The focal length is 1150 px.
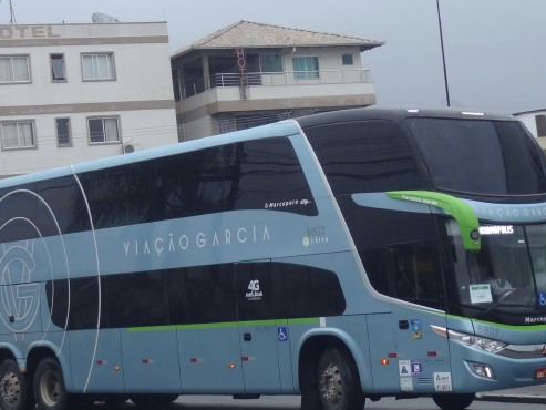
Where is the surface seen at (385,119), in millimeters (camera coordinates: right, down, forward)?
(1494, -1135, 15164)

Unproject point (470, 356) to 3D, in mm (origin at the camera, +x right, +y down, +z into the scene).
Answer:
(2413, 1850, 14068)

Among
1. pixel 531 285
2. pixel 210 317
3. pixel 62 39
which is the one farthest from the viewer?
pixel 62 39

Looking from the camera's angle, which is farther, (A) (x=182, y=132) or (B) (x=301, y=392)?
(A) (x=182, y=132)

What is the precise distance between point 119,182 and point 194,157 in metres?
1.95

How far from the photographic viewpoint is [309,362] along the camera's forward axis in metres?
16.0

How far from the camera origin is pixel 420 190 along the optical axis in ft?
47.8

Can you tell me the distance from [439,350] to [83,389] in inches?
308

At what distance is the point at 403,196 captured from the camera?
14708 mm

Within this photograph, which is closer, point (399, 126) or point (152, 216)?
point (399, 126)

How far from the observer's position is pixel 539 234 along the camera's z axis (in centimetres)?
1499

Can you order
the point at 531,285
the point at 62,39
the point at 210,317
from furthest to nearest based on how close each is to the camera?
the point at 62,39 > the point at 210,317 > the point at 531,285

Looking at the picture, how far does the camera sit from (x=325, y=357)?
1571 cm

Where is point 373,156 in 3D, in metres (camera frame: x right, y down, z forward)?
(1.33, -0.64, 15.16)

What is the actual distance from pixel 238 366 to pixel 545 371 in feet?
15.1

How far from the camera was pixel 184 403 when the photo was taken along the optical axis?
72.1 ft

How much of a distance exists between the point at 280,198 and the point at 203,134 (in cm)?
4515

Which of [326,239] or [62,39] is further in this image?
[62,39]

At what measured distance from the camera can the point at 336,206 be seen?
15.4 metres

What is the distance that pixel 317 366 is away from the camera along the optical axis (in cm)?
1595

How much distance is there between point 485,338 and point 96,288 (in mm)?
7763

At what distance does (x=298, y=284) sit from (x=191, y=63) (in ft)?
159

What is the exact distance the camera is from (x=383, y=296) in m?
14.9
